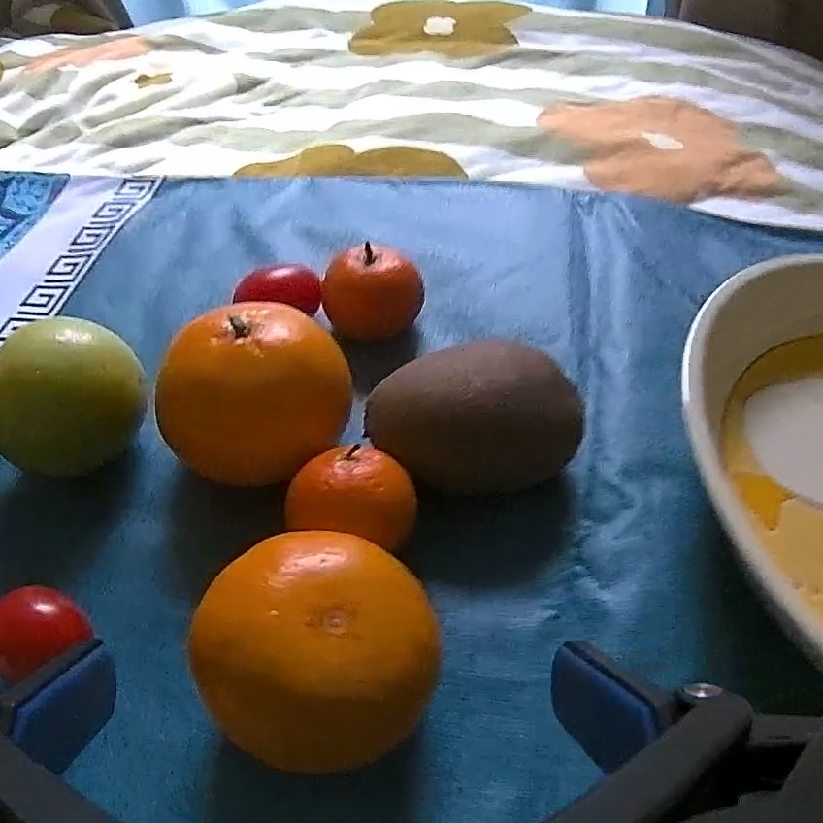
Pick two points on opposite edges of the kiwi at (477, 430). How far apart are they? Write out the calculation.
Real span ≈ 4.5 cm
Edges: (457, 346), (492, 493)
Apparent span = √((492 − 457)² + (493 − 346)²) = 151 px
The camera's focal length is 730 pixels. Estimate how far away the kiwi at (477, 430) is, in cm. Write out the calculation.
Distance = focal length × real span / apparent span = 730 × 4.5 / 151 = 21.8 cm
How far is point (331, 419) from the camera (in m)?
0.216
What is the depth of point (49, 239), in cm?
35.8
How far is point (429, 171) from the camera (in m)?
0.694
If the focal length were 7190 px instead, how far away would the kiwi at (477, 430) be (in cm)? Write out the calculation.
Distance = focal length × real span / apparent span = 7190 × 4.5 / 151 = 214.3 cm
